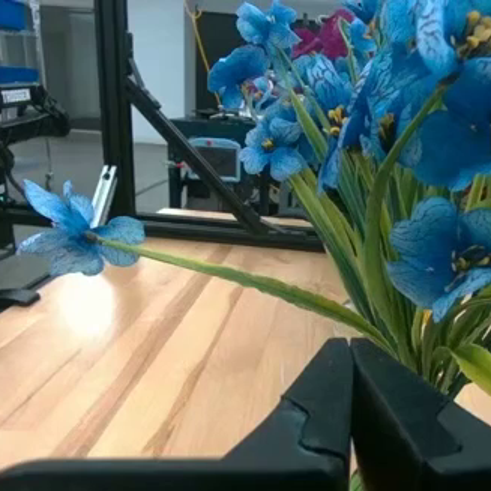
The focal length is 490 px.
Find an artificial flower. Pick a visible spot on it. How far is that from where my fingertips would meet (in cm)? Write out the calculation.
Where the fingertips would meet: pixel (352, 355), depth ≈ 10.9 cm
Artificial flower: pixel (237, 69), depth ≈ 25.6 cm
Ahead = object depth - fingertip depth = 25.6 - 10.9 = 14.7 cm
Right of the fingertips ≈ -4.6 cm
Down from the fingertips ≈ -12.6 cm
Total distance = √(ahead² + right² + down²) = √(14.7² + (-4.6)² + (-12.6)²) = 19.9 cm
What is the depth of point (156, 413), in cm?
36.7
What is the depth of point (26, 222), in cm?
78.4
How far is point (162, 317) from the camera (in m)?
0.518
